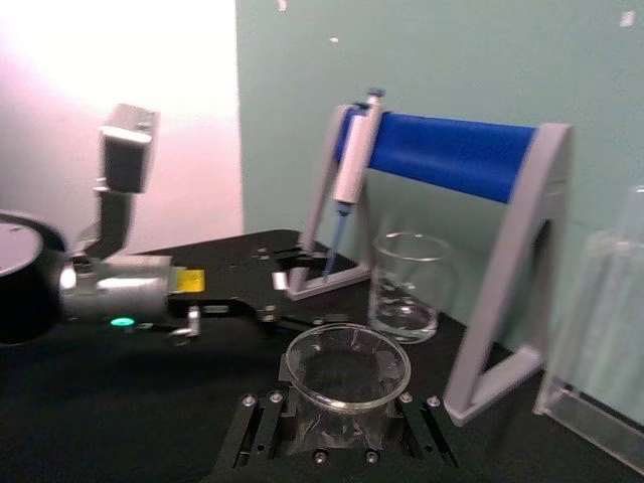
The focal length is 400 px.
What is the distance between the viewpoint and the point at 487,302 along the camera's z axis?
1.138 feet

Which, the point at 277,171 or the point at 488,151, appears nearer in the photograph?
the point at 488,151

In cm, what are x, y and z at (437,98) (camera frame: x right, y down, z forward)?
(15.1, -18.4, 50.6)

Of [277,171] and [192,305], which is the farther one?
[277,171]

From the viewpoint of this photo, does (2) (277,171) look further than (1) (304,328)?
Yes

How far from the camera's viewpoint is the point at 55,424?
0.348 metres

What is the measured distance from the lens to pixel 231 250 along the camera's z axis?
2.390 ft

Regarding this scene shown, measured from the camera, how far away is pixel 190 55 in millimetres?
880

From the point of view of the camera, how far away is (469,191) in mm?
373

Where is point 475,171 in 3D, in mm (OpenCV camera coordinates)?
(145, -65, 368)

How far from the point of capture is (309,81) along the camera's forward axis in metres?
0.724

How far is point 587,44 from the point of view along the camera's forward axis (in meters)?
0.362

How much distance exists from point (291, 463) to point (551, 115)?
16.63 inches

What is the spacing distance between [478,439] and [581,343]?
0.133 metres

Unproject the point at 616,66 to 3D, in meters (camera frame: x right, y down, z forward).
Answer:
(0.262, -0.155, 0.347)

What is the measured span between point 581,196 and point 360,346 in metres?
0.337

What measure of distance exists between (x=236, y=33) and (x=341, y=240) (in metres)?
0.566

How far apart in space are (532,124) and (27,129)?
88.4 centimetres

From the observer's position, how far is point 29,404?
0.370 meters

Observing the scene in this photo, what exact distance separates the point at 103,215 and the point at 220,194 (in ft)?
2.579

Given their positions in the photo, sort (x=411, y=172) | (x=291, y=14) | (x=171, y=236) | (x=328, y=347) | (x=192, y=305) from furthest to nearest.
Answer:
(x=171, y=236)
(x=291, y=14)
(x=411, y=172)
(x=192, y=305)
(x=328, y=347)

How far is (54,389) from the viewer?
1.271 ft

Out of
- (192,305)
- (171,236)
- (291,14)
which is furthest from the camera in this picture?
(171,236)
